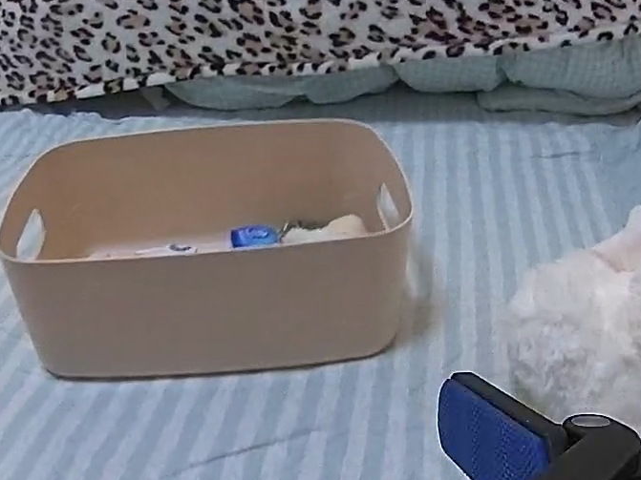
Please report the distance between the lens and the white plush toy at (630, 323). I need it in millimeters.
375 mm
The beige plastic bin at (209, 300) — how wide is it in reality, in millimeters?
278 mm
please estimate depth for the beige plastic bin at (209, 300)
I need it in millimeters.
477 mm
How far does the white plush toy at (630, 323) sit from the beige plastic bin at (209, 300), in millimeters?
272 mm
